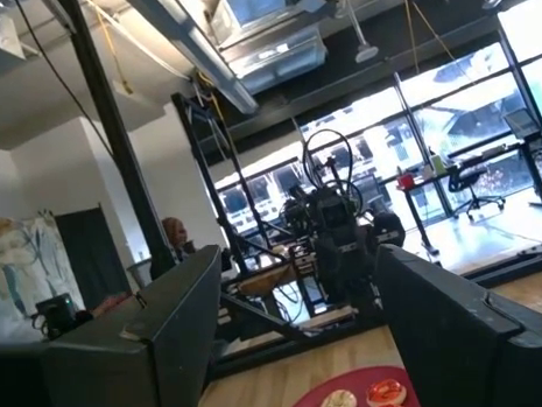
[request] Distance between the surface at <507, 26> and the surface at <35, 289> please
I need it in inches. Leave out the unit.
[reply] 207.3
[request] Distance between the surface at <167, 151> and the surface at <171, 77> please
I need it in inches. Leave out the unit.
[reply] 33.1
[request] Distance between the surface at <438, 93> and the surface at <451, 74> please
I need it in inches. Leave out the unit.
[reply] 10.4
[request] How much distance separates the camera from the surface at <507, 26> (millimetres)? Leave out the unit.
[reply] 4183
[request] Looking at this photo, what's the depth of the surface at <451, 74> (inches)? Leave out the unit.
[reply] 171.3
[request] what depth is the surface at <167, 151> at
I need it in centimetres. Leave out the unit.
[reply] 449.4
